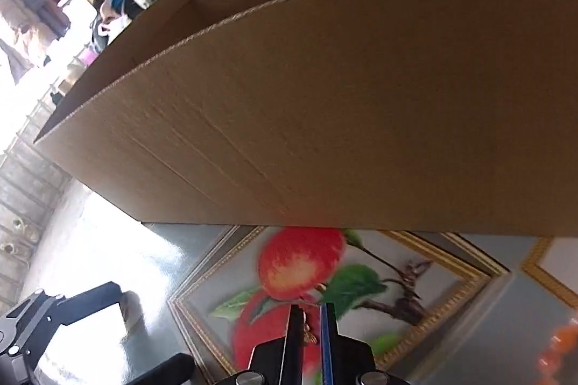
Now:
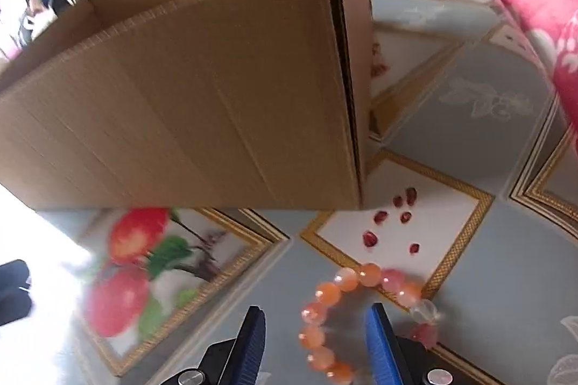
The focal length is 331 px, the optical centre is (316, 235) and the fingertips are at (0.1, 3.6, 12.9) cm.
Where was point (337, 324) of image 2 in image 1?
[570, 373]
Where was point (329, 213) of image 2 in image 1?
[548, 240]
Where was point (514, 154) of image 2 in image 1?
out of view
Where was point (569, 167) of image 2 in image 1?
out of view
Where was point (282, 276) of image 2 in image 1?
[506, 318]
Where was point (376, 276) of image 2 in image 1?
out of view
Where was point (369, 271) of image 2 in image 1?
out of view
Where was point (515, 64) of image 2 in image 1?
out of view
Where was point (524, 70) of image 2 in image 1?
out of view
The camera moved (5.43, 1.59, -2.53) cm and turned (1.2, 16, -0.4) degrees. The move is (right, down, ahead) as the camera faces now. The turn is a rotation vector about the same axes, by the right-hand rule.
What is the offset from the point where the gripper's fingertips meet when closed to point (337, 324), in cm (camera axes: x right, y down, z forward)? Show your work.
Same point in image 1: (570, 373)
Lens distortion: too large to triangulate
Estimated depth ≈ 13.0 cm
Right of the camera = (x − centre x) × depth / focal length = (337 − 316) × 13.0 / 331 = 0.8 cm
Down from the camera = (y − centre y) × depth / focal length = (324 − 235) × 13.0 / 331 = 3.5 cm
From the fingertips = (right, down, depth) − fingertips = (0.8, 3.5, 13.0) − (0.1, 3.6, 12.9) = (0.7, -0.1, 0.1) cm
Would the fingertips close on that exact spot? yes
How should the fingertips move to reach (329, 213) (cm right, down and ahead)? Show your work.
Same point in image 1: (548, 240)
Lens distortion: too large to triangulate
Estimated depth ≈ 15.8 cm
Right of the camera = (x − centre x) × depth / focal length = (329 − 316) × 15.8 / 331 = 0.6 cm
Down from the camera = (y − centre y) × depth / focal length = (213 − 235) × 15.8 / 331 = -1.1 cm
From the fingertips = (right, down, depth) − fingertips = (0.6, -1.1, 15.8) − (0.1, 3.6, 12.9) = (0.5, -4.7, 2.9) cm
Would the fingertips close on that exact spot? no
